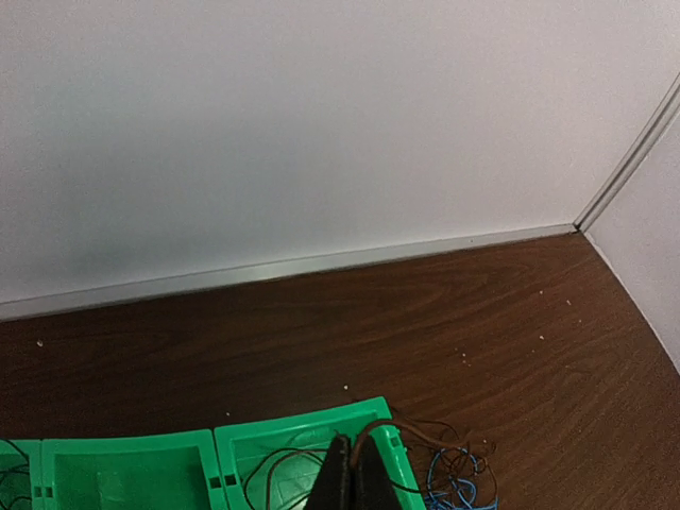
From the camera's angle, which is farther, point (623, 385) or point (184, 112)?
point (623, 385)

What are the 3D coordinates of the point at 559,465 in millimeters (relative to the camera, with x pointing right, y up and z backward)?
(235, -224, -310)

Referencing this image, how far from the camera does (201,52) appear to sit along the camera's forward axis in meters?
0.205

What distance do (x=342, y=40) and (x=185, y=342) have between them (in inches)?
11.64

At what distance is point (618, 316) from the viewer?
506 millimetres

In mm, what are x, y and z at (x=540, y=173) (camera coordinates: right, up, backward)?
(294, 142, -485)

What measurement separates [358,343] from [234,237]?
0.169 metres

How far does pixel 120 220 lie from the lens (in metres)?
0.282

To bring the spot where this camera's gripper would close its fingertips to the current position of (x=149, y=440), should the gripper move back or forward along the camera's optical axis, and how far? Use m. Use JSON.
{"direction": "forward", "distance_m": 0.086}

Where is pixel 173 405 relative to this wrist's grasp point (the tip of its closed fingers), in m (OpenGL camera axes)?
(-0.153, -0.068, -0.175)

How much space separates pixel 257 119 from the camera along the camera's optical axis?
10.52 inches

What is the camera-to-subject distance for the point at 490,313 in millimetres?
430

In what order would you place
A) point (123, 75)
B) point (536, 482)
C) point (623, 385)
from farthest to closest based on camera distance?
point (623, 385) > point (536, 482) > point (123, 75)

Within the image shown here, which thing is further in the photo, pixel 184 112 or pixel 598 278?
pixel 598 278

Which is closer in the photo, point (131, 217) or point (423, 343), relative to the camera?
point (131, 217)

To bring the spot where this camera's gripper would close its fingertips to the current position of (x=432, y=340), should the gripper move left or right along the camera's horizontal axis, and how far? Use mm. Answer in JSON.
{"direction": "right", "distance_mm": 91}

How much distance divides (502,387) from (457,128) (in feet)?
0.955

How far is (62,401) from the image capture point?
23.3 centimetres

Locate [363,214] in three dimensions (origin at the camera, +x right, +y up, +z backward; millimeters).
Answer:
(17, 60, -411)

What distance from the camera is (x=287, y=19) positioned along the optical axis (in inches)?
8.27

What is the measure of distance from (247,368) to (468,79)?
1.144 ft

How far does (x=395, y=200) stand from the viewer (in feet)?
1.360

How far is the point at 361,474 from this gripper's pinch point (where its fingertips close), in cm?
2.2

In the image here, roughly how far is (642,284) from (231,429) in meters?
0.774

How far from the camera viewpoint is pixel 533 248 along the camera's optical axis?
0.552 m

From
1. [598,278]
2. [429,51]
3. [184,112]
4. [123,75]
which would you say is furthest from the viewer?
[598,278]

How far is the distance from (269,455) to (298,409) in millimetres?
52
